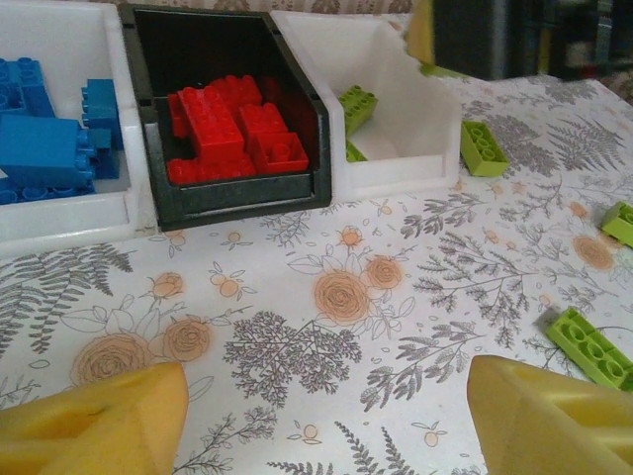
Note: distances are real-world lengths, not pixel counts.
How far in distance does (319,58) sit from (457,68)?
0.740 ft

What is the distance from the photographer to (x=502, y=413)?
0.077m

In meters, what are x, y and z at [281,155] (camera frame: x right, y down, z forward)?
(-0.028, -0.060, 0.284)

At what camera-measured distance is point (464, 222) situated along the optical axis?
0.347 meters

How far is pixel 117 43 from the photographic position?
260 millimetres

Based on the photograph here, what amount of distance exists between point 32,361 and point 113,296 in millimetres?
51

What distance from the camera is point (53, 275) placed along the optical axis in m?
0.235

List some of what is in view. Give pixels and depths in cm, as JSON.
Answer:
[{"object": "black bin", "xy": [246, 202], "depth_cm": 26.1}]

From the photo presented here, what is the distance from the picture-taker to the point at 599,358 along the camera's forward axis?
27.5cm

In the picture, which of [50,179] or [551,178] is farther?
[551,178]

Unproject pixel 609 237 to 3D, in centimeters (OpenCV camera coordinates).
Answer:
(29.0, -0.1, 38.1)

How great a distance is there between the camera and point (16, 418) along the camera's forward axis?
0.066m

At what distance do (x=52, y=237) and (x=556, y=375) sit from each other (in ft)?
0.799

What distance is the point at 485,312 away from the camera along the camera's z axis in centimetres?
29.2

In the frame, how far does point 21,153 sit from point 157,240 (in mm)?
91

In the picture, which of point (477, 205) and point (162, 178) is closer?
point (162, 178)

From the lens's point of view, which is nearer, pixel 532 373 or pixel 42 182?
pixel 532 373

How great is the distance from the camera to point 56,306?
225mm
